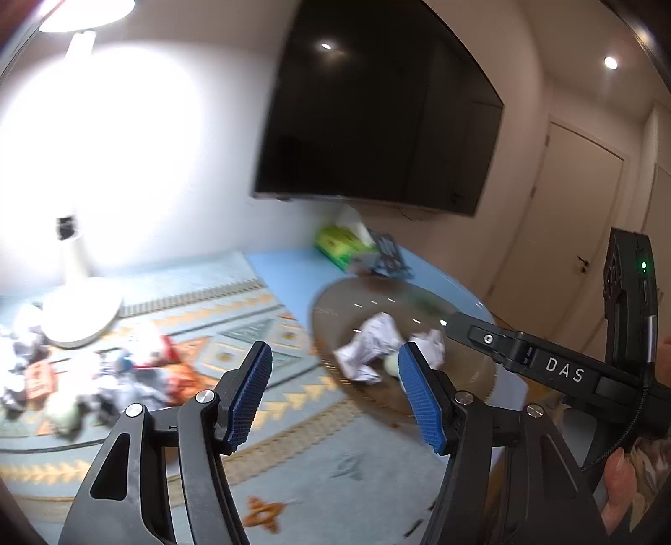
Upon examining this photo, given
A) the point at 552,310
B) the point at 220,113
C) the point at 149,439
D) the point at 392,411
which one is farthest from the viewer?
the point at 552,310

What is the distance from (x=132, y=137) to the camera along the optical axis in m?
0.26

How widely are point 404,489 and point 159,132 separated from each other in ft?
1.89

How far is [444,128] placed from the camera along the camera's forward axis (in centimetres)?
54.8

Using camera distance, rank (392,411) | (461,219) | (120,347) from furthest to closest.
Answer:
(461,219)
(120,347)
(392,411)

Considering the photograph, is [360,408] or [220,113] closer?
[360,408]

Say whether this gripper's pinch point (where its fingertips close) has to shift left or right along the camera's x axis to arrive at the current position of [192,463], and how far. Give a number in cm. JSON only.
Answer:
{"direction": "left", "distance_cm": 3.5}

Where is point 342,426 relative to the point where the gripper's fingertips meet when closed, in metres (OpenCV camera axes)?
(0.011, 0.127, 0.121)

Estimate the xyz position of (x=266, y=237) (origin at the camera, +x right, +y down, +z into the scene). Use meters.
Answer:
(-0.142, -0.092, 0.538)

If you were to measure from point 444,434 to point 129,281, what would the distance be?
18.96 inches

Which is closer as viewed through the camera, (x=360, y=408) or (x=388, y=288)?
(x=360, y=408)

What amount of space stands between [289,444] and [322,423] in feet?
0.15

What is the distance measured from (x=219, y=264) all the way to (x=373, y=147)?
0.37 meters

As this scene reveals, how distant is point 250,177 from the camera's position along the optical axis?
0.45 meters

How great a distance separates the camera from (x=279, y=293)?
0.44 m

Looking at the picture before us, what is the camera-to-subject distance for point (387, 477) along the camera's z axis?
0.20m

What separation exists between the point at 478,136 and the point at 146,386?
3.355 feet

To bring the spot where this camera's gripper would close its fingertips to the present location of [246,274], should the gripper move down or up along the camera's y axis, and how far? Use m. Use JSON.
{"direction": "up", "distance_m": 0.044}

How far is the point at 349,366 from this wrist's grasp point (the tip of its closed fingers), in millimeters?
187

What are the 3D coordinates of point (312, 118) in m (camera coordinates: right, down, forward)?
(-0.032, -0.253, 0.347)

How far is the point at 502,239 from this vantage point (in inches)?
68.46

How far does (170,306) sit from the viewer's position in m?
0.34

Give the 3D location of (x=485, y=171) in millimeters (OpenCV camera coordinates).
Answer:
(611, -431, 833)

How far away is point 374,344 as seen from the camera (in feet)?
1.08

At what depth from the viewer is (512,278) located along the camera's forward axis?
2.01 meters

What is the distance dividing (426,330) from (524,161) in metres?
1.77

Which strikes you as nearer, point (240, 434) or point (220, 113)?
point (240, 434)
